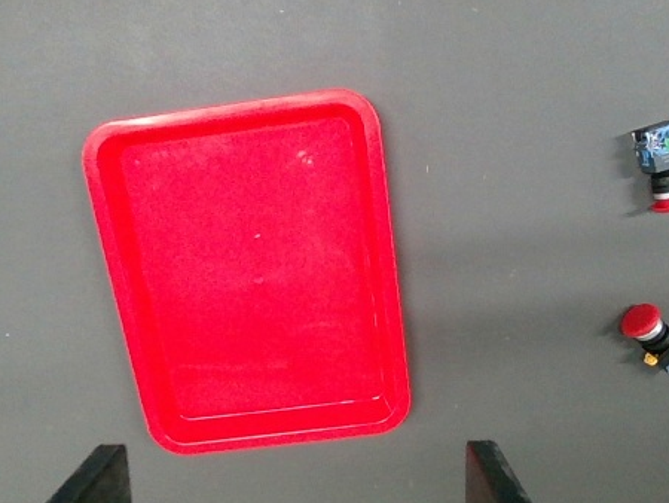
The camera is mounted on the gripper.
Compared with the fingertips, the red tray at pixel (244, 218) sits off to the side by 77 mm to the left.
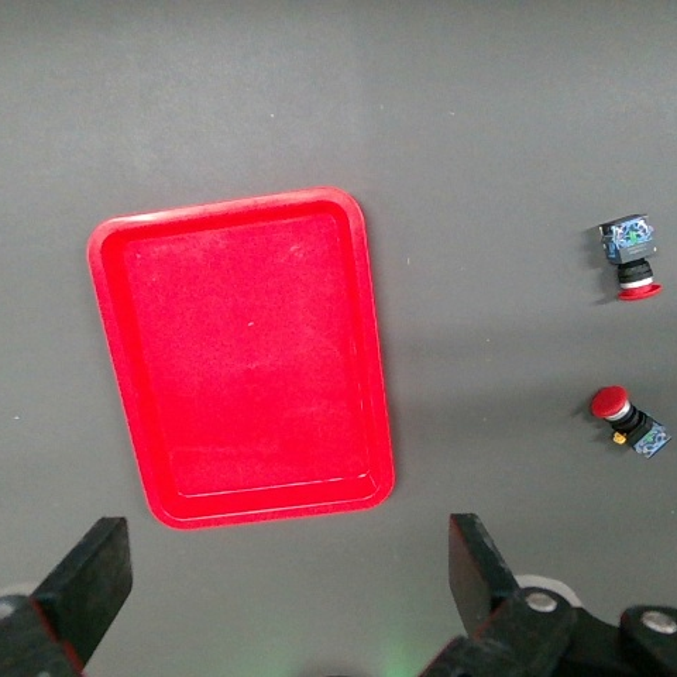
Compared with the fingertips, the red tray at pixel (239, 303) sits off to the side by 79 mm to the left.
